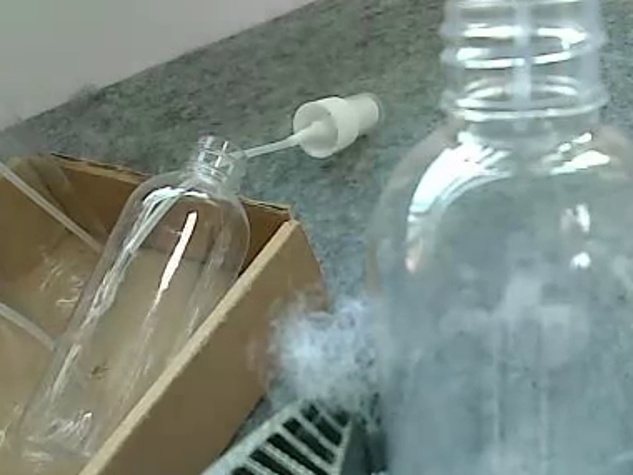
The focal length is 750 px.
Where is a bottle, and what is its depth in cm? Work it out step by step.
Position in the image: (175, 254)
Endpoints: (75, 458), (229, 144)
Size in pixels = sqrt((229 - 75)**2 + (458 - 144)**2) = 350 px
Actual size ~ 11.6 cm
Distance from the camera = focal length * actual size / size in pixels = 750 * 11.6 / 350 = 24.9 cm
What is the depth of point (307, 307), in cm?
25.7
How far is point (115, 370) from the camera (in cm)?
27.1
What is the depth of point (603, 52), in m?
0.340
